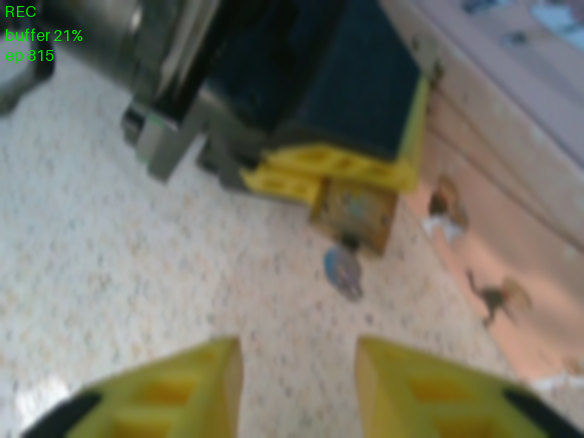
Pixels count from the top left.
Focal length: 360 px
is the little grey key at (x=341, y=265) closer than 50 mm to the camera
No
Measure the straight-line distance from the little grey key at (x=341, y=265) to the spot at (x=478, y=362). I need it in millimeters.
Approx. 81 mm
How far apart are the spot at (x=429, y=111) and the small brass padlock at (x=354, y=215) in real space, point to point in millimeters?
Approx. 64 mm
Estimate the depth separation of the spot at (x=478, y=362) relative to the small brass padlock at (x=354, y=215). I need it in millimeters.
Approx. 31 mm
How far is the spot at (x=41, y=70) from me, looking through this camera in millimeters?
Approx. 89 mm
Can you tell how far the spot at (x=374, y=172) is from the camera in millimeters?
Approx. 115 mm
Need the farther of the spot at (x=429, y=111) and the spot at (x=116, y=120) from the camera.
The spot at (x=116, y=120)
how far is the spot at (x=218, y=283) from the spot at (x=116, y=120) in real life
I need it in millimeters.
Approx. 130 mm
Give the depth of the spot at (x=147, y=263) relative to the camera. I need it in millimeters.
Approx. 171 mm
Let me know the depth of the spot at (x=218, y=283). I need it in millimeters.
Approx. 167 mm
